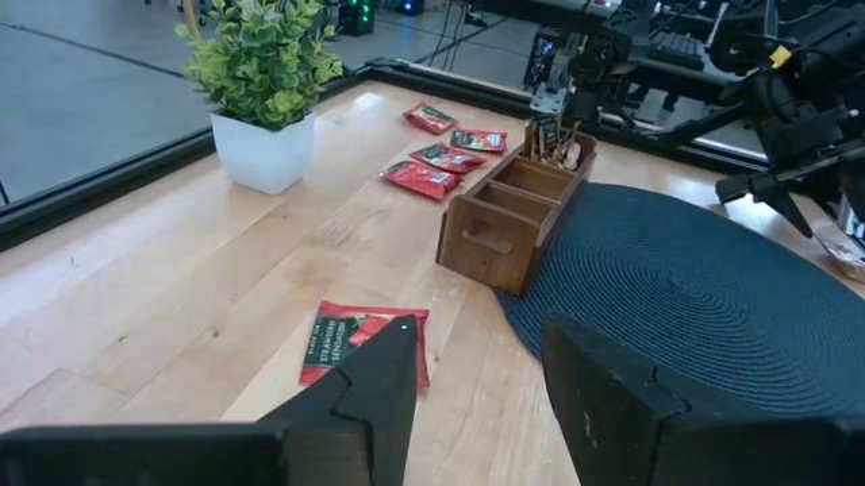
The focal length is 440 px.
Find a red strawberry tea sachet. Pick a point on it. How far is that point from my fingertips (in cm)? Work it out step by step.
Where the fingertips would meet: at (476, 323), depth ≈ 11.0 cm
Red strawberry tea sachet: at (452, 159), depth ≈ 52.5 cm
Forward = object depth − fingertip depth = 52.5 − 11.0 = 41.5 cm
Right of the fingertips ≈ 0.9 cm
Down from the fingertips ≈ -12.4 cm
Distance = √(forward² + right² + down²) = √(41.5² + 0.9² + (-12.4)²) = 43.3 cm
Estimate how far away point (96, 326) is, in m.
0.267
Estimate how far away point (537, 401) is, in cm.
27.3
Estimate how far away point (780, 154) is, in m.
0.501
